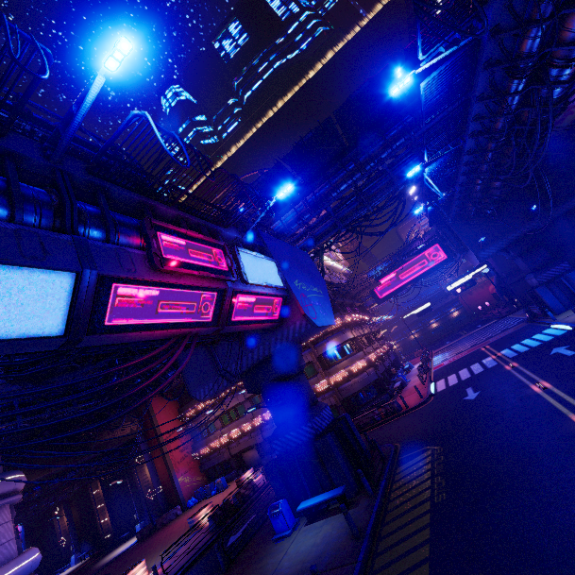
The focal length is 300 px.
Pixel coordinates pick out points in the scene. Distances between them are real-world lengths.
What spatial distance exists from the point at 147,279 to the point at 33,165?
140 inches

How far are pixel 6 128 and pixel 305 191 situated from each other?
20.6m

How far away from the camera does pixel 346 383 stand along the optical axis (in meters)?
30.0

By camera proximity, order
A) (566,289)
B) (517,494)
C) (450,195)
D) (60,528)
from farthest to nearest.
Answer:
(60,528)
(566,289)
(450,195)
(517,494)

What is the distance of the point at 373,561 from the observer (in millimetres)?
9242

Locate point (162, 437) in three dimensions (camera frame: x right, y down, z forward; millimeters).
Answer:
(-14268, 17132, 34559)

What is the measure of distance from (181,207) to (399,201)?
17592 mm

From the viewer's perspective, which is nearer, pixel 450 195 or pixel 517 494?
pixel 517 494

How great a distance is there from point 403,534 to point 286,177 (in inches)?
843

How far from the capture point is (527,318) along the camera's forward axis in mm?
32593

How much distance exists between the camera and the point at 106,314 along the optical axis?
705 cm

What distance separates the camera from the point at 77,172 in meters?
7.63

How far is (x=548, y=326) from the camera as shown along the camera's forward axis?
25.5m

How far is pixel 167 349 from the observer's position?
1412 cm

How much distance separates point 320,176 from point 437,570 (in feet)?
75.9

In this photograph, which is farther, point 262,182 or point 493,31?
point 262,182

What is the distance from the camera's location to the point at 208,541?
730 inches

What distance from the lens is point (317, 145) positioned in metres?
21.7

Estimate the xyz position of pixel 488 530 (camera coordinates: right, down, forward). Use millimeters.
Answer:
(5264, 6353, 8018)

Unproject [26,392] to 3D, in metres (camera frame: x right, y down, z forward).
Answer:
(-4.74, 1.90, 5.47)

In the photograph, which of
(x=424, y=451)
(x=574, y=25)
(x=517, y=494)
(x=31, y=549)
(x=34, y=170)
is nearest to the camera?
(x=34, y=170)

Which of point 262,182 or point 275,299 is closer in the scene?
point 275,299

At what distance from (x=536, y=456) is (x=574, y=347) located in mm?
11356
